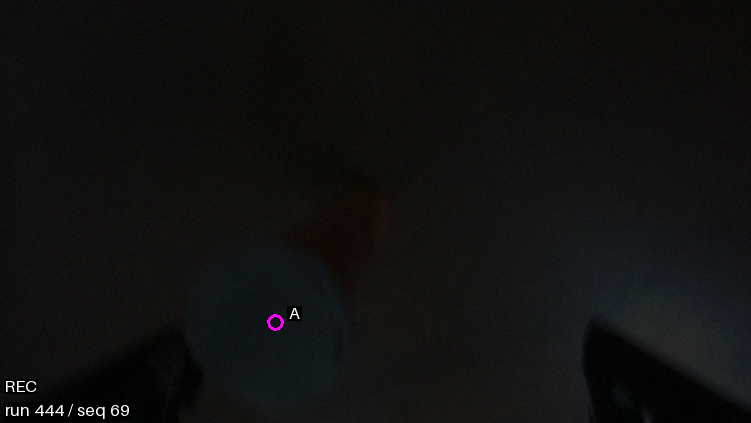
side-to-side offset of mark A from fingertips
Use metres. Left by 0.019 m.
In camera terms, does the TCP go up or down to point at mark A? Up.
